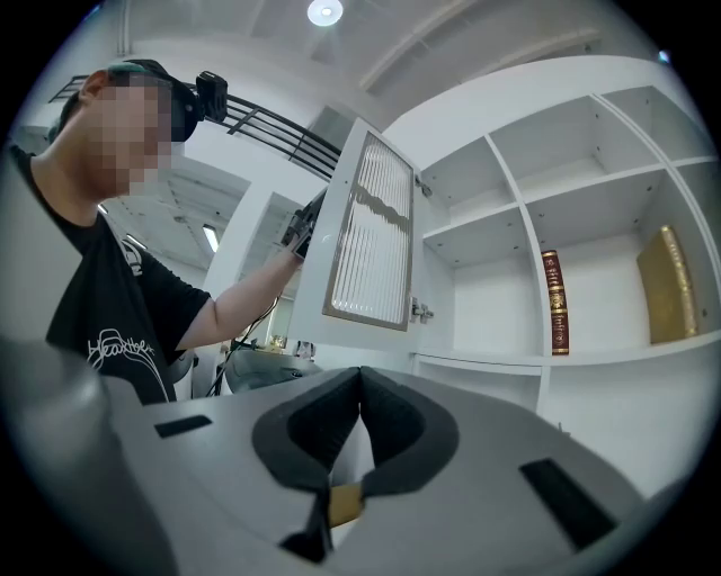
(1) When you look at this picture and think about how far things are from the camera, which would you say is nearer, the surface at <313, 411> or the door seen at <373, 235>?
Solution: It's the surface at <313, 411>.
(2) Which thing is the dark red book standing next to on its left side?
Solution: The dark red book is standing next to a white vertical divider of the shelf unit.
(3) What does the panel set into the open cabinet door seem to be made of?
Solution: It seems to be made of clear ribbed glass or plastic.
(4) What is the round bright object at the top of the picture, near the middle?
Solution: It is a ceiling light that is switched on.
